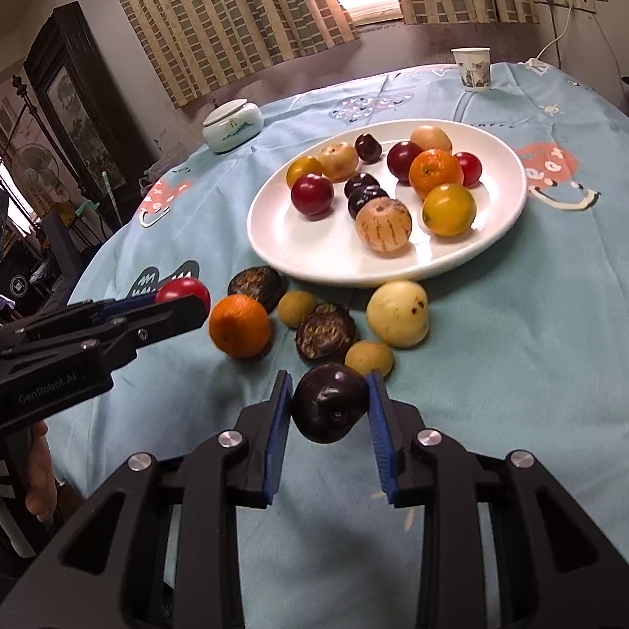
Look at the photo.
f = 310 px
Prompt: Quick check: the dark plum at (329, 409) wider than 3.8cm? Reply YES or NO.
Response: NO.

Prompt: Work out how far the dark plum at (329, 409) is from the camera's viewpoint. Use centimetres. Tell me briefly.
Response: Looks like 10.5cm.

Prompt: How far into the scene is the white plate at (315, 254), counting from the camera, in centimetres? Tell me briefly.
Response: Its depth is about 25.8cm.

